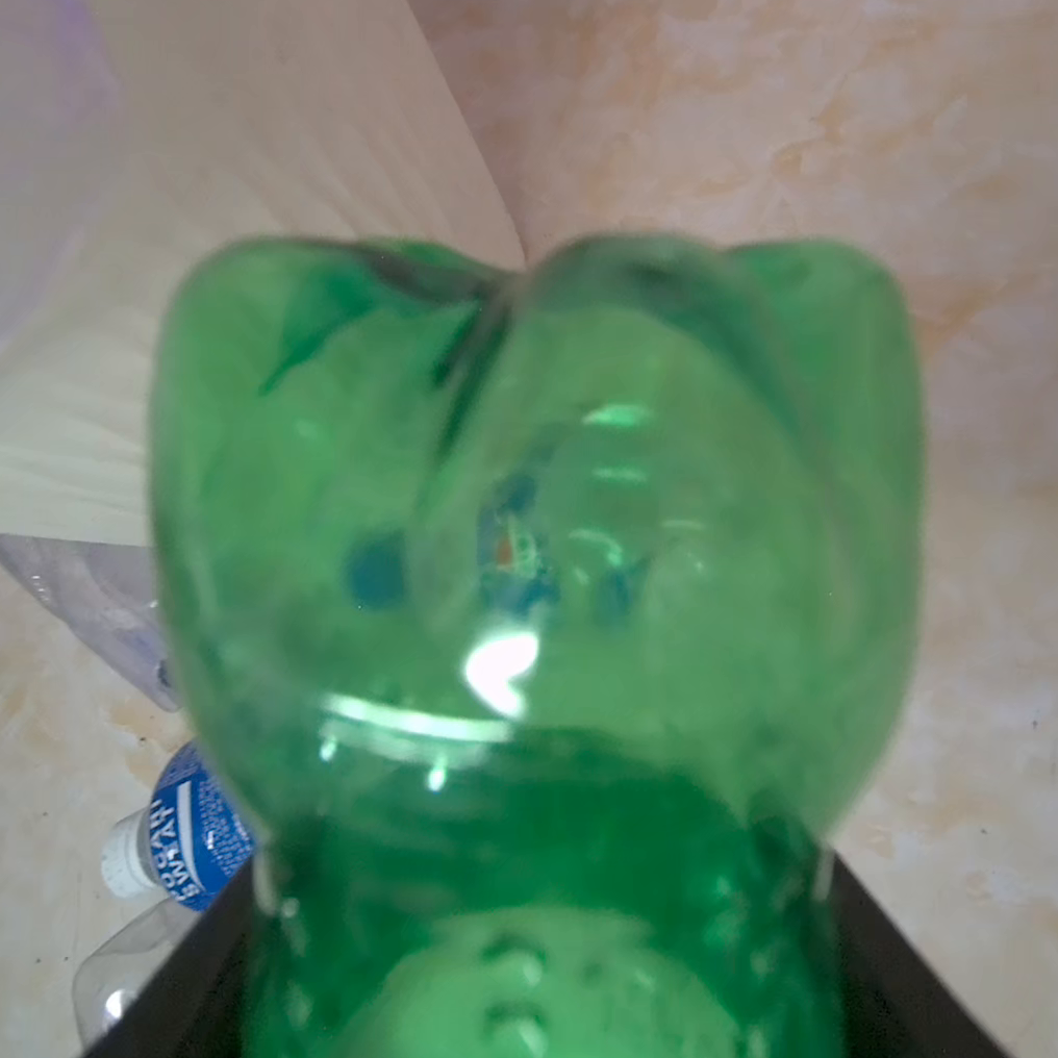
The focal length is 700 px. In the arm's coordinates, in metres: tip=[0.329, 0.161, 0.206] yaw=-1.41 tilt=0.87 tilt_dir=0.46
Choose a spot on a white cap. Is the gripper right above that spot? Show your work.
White cap: pixel (125, 871)
Where the gripper would land: (702, 752)
Offset right in the image ~ -0.223 m
Offset up in the image ~ -0.040 m
Image right, in the arm's axes = (cos(yaw), sin(yaw)) = (cos(-1.41), sin(-1.41)) = (0.160, -0.987)
Image up, in the arm's axes = (-sin(yaw), cos(yaw)) = (0.987, 0.160)
Move = offset right * image right + offset up * image up = -0.223 * (0.160, -0.987) + (-0.040) * (0.987, 0.160) = (-0.075, 0.214) m
New position = tip + move = (0.329, 0.161) + (-0.075, 0.214) = (0.254, 0.375) m
Length of the move = sqrt((-0.075)**2 + 0.214**2) = 0.227 m
Lined up (within 0.02 m)? 0.227 >= 0.02, so no
